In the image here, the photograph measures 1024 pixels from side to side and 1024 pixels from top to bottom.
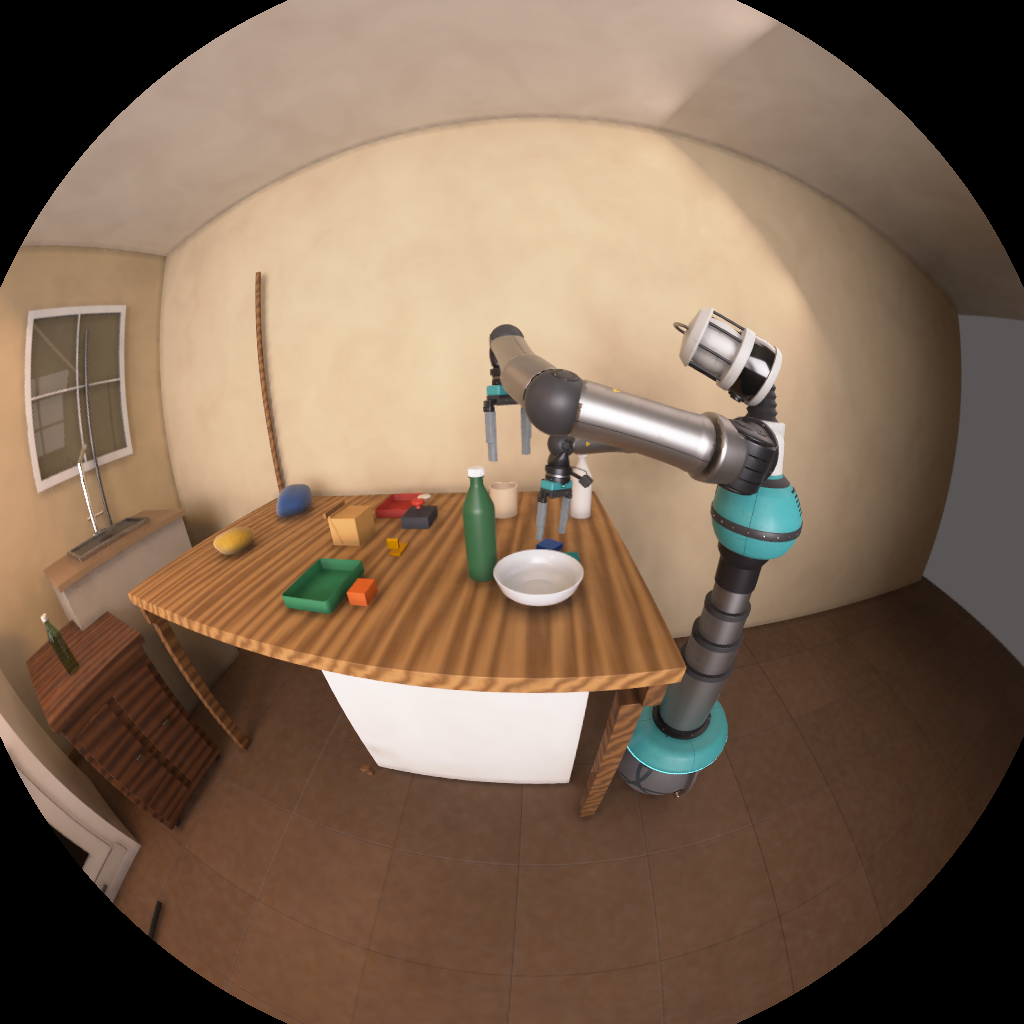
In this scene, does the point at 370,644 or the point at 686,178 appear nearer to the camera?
the point at 370,644

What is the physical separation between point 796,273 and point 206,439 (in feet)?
10.855

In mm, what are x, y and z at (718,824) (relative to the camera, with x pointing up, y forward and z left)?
(-1099, 651, -726)

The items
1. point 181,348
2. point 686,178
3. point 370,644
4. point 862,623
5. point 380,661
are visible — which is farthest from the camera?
point 862,623

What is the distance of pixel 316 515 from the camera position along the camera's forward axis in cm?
121.3

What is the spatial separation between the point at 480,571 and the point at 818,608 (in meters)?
2.392

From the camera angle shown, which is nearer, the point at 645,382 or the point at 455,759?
the point at 455,759

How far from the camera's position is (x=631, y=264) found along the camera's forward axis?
103.5 centimetres

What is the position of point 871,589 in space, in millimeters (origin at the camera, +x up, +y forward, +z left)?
(-612, 1509, -2838)

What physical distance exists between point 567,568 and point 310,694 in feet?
4.852

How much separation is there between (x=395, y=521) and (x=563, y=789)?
1.163 meters

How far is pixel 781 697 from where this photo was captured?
3.602 ft

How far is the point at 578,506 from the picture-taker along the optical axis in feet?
3.558

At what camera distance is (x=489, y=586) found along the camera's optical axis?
2.445 ft

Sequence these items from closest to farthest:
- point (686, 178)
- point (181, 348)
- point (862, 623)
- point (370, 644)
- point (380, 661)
1. point (380, 661)
2. point (370, 644)
3. point (686, 178)
4. point (181, 348)
5. point (862, 623)

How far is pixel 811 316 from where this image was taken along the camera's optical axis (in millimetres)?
986

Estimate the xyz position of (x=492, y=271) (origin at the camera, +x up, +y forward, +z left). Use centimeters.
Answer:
(94.1, 108.5, 7.6)

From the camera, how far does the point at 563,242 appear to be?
3.354ft

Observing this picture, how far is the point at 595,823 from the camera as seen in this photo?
77.7cm

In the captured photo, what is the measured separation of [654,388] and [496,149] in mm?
1302

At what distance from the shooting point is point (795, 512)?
0.466 metres

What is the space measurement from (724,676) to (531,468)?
1.028 metres
